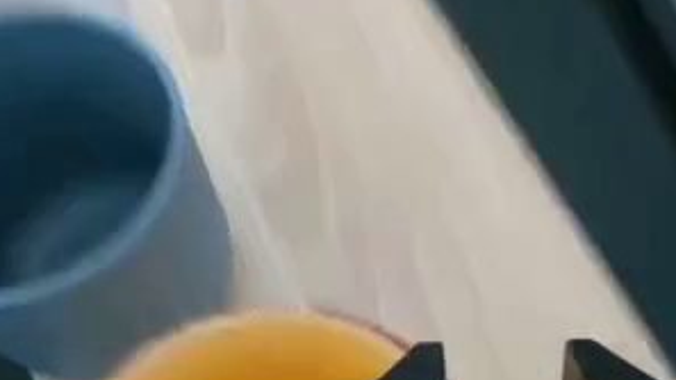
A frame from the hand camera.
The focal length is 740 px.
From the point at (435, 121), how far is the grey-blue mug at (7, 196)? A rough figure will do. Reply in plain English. Measured point to point, the point at (435, 121) and the grey-blue mug at (7, 196) are 159 millimeters apart.
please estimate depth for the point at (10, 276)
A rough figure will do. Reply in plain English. Relative to the camera, the point at (10, 276) sits at a depth of 261 millimeters.
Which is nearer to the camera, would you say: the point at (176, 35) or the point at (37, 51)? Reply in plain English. Of the two, the point at (176, 35) and the point at (37, 51), the one nearest the camera is the point at (37, 51).
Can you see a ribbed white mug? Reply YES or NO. NO.
